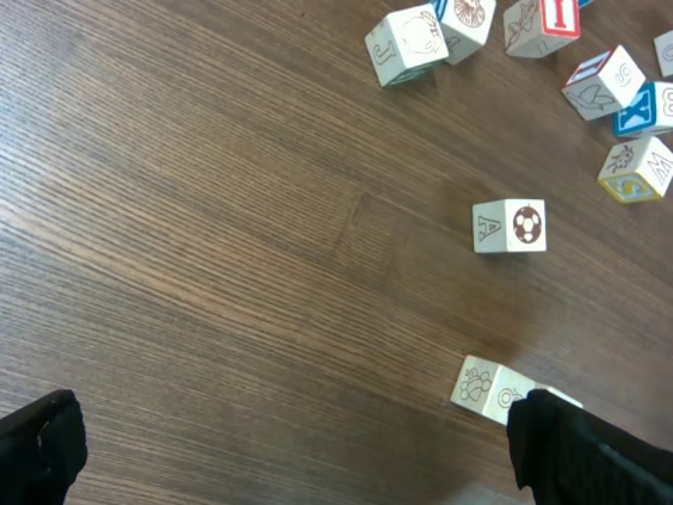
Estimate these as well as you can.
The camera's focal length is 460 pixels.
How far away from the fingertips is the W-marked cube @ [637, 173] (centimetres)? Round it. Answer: 31
